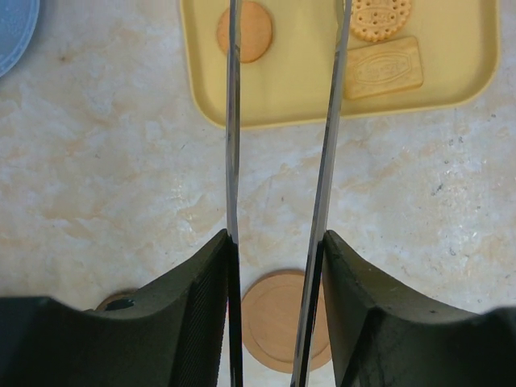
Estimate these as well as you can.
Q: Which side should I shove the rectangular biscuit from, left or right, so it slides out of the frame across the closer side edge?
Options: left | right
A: left
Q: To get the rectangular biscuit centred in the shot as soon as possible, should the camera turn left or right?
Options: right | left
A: right
